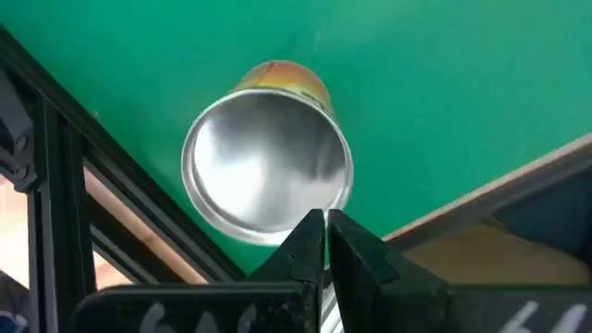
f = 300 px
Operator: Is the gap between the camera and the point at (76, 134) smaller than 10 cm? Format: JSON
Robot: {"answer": false}
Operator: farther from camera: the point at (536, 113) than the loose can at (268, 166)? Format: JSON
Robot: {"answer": true}
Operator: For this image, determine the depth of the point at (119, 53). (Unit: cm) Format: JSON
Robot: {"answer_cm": 18.7}
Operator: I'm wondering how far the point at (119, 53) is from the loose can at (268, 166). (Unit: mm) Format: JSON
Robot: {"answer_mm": 138}
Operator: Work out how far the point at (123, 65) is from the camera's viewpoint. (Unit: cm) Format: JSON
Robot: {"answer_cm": 19.0}
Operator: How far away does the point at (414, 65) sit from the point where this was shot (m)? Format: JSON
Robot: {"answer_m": 0.189}
